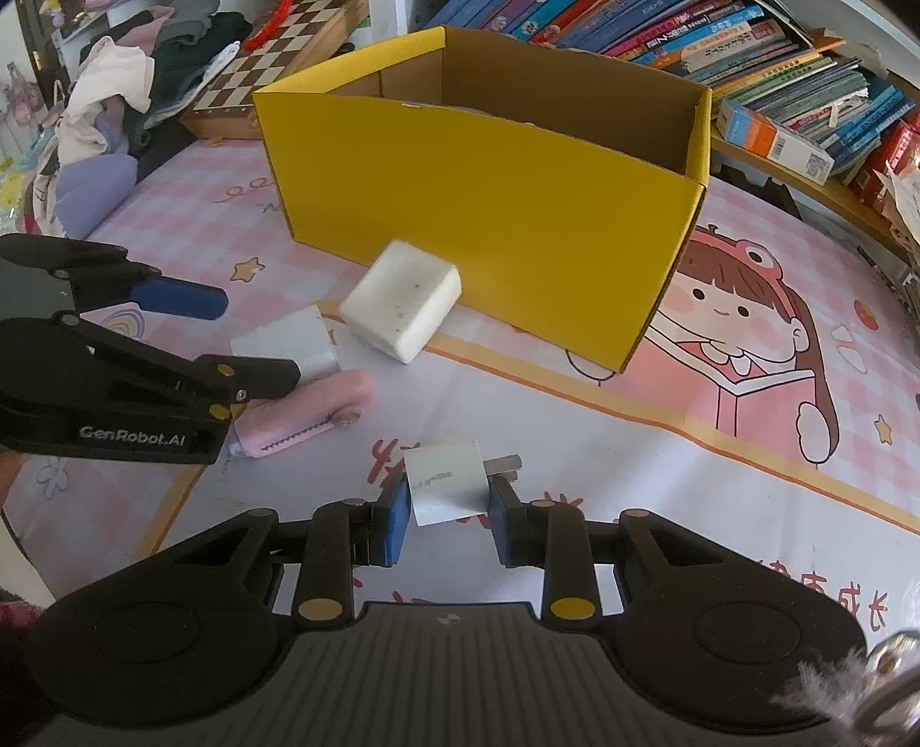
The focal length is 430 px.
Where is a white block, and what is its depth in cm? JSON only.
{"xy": [410, 289], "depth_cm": 20.7}
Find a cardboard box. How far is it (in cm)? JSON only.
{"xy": [560, 195], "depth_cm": 15.5}
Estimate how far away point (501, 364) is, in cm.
22.3
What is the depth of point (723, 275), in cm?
26.7
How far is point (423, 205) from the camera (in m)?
0.198
